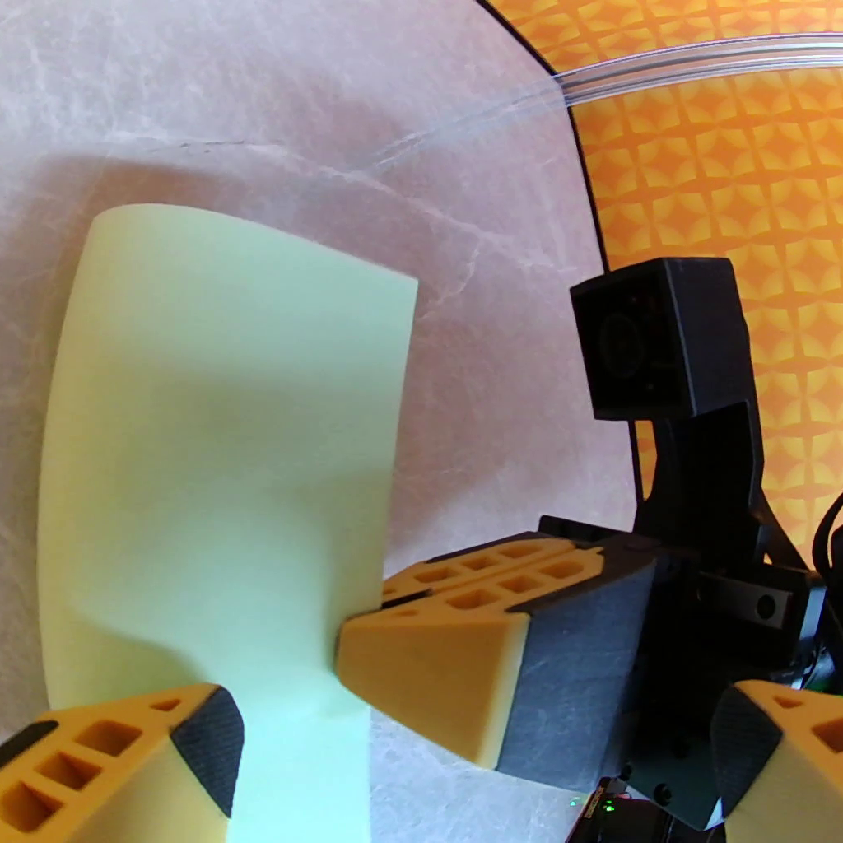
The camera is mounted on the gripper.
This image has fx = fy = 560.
1. Should the TCP slide left or right to align with the sheet at x=217, y=461?
Left
2. by how far is the sheet at x=217, y=461 above or below the gripper axis in the wrist cam image
Roughly is fine. Don't use digits.
Up: thirty-two millimetres
3. Is the sheet at x=217, y=461 still farther away than 66 millimetres along the line the tool tip is pointing? Reply YES or NO.
NO
